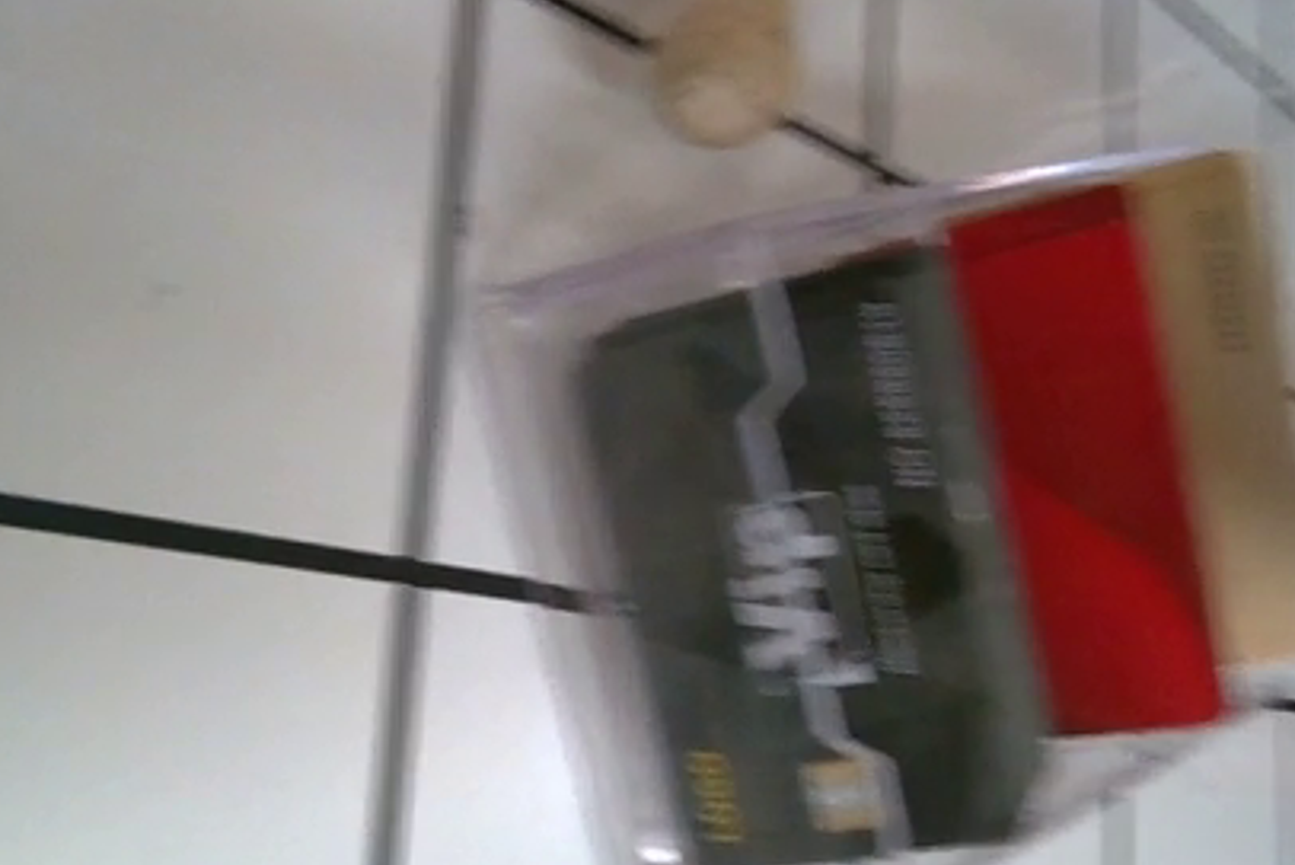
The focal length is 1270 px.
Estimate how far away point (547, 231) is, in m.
0.208
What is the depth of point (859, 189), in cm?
26.3
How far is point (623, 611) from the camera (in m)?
0.201
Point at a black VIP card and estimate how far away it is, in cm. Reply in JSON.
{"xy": [799, 493], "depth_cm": 18.7}
